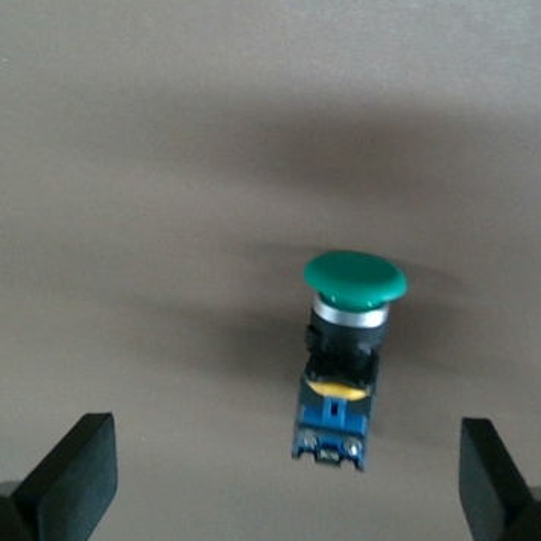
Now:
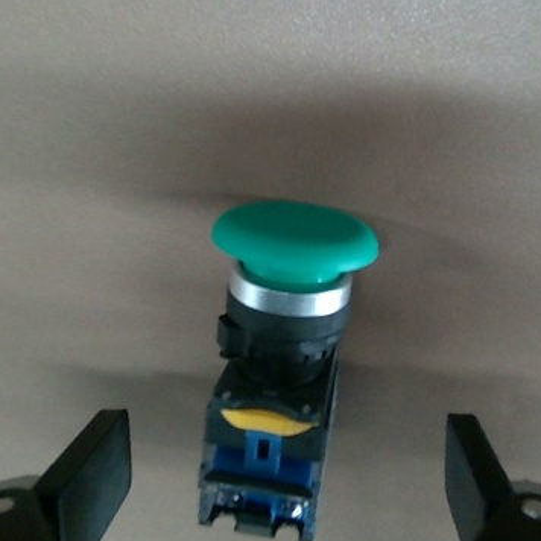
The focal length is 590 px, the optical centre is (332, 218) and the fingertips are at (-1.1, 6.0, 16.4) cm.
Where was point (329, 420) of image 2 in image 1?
[375, 391]
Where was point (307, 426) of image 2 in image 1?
[362, 394]
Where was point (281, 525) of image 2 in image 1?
[344, 459]
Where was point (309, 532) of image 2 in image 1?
[362, 464]
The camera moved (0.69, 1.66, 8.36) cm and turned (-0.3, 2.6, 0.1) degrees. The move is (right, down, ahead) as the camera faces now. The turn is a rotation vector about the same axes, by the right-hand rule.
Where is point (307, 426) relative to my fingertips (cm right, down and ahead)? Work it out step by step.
In image 1: (362, 394)
Lens distortion: small
Without the rotation = (362, 394) rotated by (0.3, -2.6, -0.1) degrees = (335, 390)
Parallax in y = 390 − 426 = -36 px
Pixels from centre = 390 − 218 = 172 px
Depth = (focal length × move down − pixels from centre × move ahead) ÷ parallax = (590 × 1.66 − 172 × 8.36) ÷ (-36) = (979.4 − 1437.92) ÷ (-36) = -458.52 ÷ (-36) = 12.7 cm
Right of the camera = (x − centre x) × depth ÷ focal length = (307 − 332) × 12.7 ÷ 590 = -0.5 cm
Down from the camera = (y − centre y) × depth ÷ focal length = (426 − 218) × 12.7 ÷ 590 = 4.5 cm
From the fingertips = (right, down, depth) − fingertips = (-0.5, 4.5, 12.7) − (-1.1, 6.0, 16.4) = (0.6, -1.5, -3.7) cm
Between the fingers? no
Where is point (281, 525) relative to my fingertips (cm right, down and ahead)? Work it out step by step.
In image 1: (344, 459)
Lens distortion: small
Without the rotation = (344, 459) rotated by (0.3, -2.6, -0.1) degrees = (318, 455)
Parallax in y = 455 − 525 = -70 px
Pixels from centre = 455 − 218 = 237 px
Depth = (focal length × move down − pixels from centre × move ahead) ÷ parallax = (590 × 1.66 − 237 × 8.36) ÷ (-70) = (979.4 − 1981.32) ÷ (-70) = -1001.92 ÷ (-70) = 14.3 cm
Right of the camera = (x − centre x) × depth ÷ focal length = (281 − 332) × 14.3 ÷ 590 = -1.2 cm
Down from the camera = (y − centre y) × depth ÷ focal length = (525 − 218) × 14.3 ÷ 590 = 7.4 cm
From the fingertips = (right, down, depth) − fingertips = (-1.2, 7.4, 14.3) − (-1.1, 6.0, 16.4) = (-0.1, 1.4, -2.1) cm
Between the fingers? maybe
